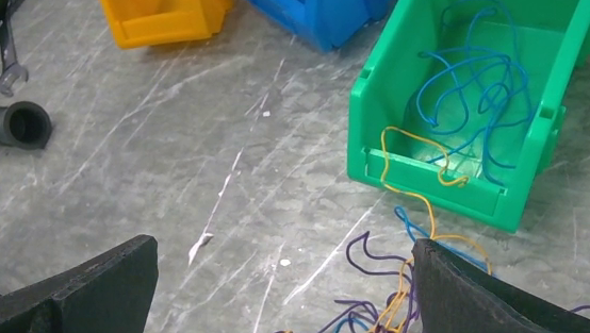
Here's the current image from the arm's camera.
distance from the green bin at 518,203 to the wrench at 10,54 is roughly 66.6cm
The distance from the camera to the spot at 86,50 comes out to 58.1cm.
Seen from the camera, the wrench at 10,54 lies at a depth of 64.3cm.
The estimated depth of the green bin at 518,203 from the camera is 27.0cm.
